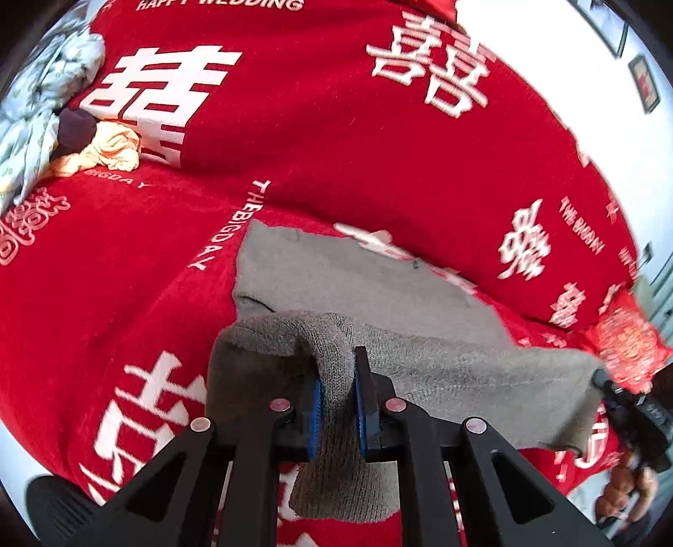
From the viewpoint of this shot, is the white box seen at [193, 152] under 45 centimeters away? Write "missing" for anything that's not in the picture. missing
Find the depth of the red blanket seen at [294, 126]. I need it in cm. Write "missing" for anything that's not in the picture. 36.7 centimeters
